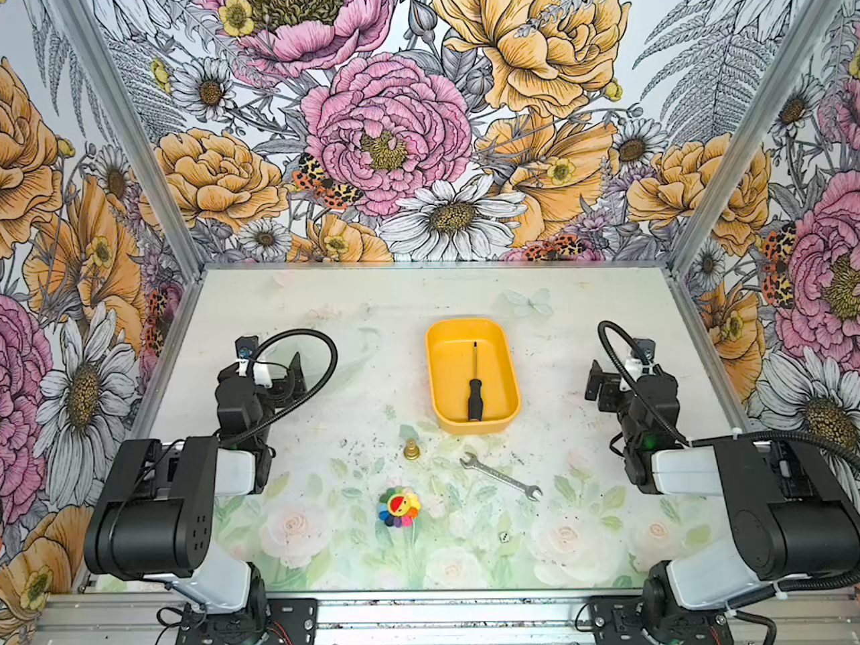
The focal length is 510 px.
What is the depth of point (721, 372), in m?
1.104
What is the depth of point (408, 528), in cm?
84.0
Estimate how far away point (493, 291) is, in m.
1.202
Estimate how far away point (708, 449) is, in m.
0.598
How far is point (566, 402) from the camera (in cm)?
100.5
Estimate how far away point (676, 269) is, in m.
1.266
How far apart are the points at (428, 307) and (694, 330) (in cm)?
60.4
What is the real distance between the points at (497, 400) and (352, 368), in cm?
30.2
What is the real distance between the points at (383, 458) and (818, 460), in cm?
63.6
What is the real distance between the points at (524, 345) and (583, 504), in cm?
34.3
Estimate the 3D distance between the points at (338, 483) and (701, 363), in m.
0.794
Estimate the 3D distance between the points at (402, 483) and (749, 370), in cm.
72.8
